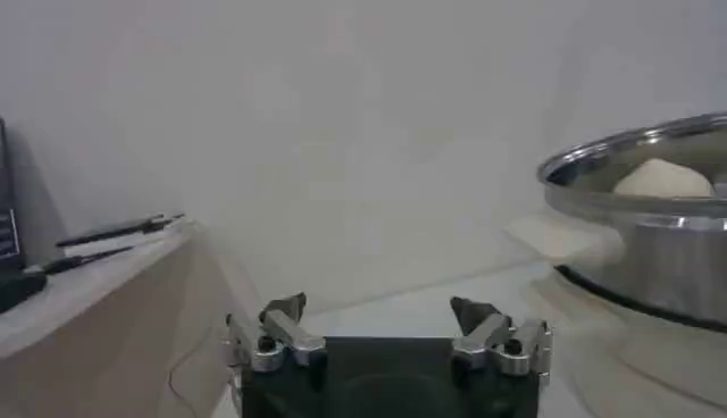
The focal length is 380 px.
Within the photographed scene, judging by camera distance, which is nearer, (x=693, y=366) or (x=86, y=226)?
(x=693, y=366)

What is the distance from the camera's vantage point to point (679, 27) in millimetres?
543

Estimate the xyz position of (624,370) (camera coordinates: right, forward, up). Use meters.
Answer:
(0.192, 0.272, -0.118)

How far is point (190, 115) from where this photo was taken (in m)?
0.60

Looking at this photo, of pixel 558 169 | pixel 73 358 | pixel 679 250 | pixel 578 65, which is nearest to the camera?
pixel 679 250

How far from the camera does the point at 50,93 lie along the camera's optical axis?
0.59 meters

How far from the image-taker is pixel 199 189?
0.62 meters

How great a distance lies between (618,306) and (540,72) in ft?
1.43

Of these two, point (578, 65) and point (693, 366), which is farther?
point (578, 65)

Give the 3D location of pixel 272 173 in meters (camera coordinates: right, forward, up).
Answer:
(-0.146, 0.617, 0.060)

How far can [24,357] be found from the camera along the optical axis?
2.237ft

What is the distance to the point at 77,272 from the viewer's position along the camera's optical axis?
0.48 meters

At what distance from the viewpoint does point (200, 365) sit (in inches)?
27.35

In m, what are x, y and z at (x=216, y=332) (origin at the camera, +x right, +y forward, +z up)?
(-0.262, 0.677, -0.223)

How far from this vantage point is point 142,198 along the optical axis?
62.7cm

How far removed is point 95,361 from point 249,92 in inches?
22.42

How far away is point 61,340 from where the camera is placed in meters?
0.68

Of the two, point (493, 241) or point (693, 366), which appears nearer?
point (693, 366)

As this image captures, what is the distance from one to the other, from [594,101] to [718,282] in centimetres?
46.5

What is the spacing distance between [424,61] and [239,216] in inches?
15.34

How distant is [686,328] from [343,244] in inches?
18.97

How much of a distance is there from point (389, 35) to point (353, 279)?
0.40 meters

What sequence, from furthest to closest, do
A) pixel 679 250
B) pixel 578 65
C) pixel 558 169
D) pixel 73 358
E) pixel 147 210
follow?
1. pixel 73 358
2. pixel 147 210
3. pixel 578 65
4. pixel 558 169
5. pixel 679 250
